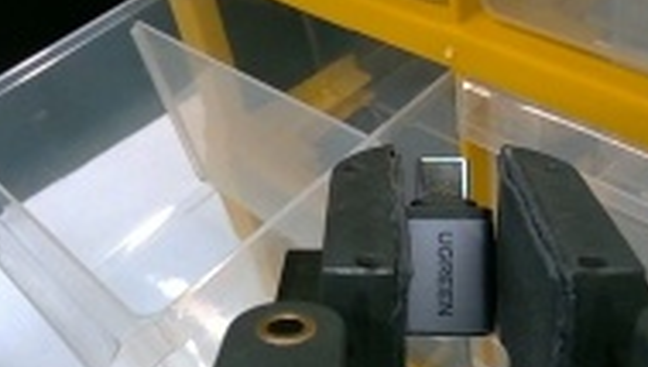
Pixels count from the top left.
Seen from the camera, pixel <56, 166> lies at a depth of 25.1 centimeters.
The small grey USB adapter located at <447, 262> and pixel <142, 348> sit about 8.2 centimeters from each other.
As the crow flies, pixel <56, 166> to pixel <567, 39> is 17.1 centimeters.
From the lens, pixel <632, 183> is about 15.2 centimeters away.
